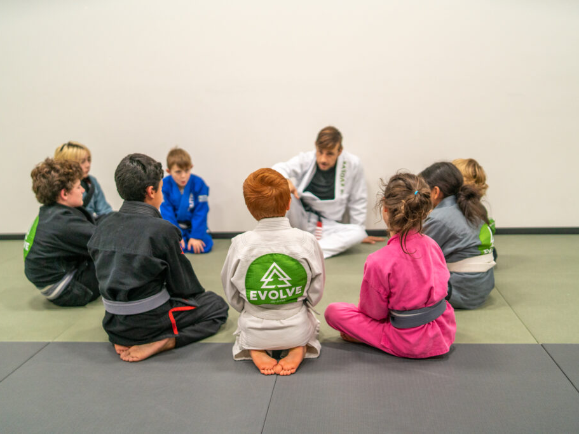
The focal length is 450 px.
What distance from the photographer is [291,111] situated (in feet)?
12.9

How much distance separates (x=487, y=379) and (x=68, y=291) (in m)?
2.44

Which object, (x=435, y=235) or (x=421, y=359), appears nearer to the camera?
(x=421, y=359)

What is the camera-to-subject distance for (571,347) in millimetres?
2224

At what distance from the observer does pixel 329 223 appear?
3.94m

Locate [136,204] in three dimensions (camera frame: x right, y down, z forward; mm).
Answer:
(-764, -60, 2256)

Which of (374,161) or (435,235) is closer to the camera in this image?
(435,235)

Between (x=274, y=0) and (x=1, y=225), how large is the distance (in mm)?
3366

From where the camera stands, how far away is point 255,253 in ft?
6.71

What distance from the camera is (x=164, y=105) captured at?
404 centimetres

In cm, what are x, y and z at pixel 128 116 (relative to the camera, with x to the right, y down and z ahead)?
(-146, -91, 411)

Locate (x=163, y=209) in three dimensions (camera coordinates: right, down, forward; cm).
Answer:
(-111, -7, 398)

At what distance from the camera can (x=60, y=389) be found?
6.84ft

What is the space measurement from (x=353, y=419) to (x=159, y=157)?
3.09 metres

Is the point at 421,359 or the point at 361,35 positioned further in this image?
the point at 361,35

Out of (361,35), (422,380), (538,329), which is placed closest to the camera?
(422,380)

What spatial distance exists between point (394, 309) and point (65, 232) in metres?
1.99

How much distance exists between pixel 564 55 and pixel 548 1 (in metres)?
0.45

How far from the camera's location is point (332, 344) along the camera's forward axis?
7.79ft

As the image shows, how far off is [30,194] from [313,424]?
150 inches

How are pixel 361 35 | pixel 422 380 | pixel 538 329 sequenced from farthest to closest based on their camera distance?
pixel 361 35
pixel 538 329
pixel 422 380

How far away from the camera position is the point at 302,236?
6.85 ft

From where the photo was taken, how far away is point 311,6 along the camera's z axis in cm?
371
